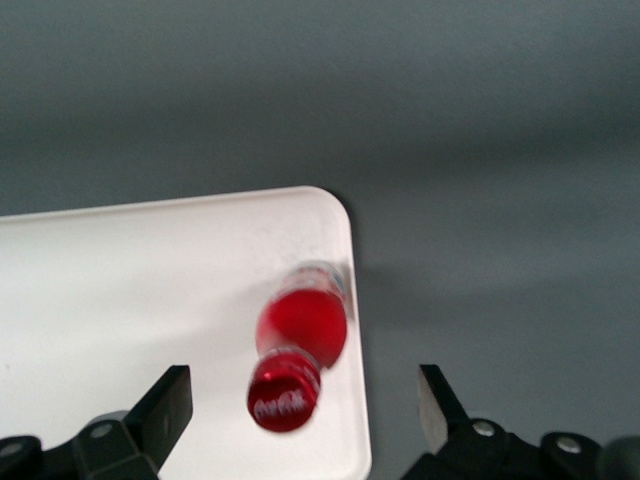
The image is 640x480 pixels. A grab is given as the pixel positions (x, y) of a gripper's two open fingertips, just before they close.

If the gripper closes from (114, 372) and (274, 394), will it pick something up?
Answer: No

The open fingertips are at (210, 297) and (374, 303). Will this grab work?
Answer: No

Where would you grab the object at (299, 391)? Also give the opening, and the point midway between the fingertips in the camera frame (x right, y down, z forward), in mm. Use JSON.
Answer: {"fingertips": [[235, 359], [341, 378]], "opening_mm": 51, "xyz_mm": [-17, 61, 184]}

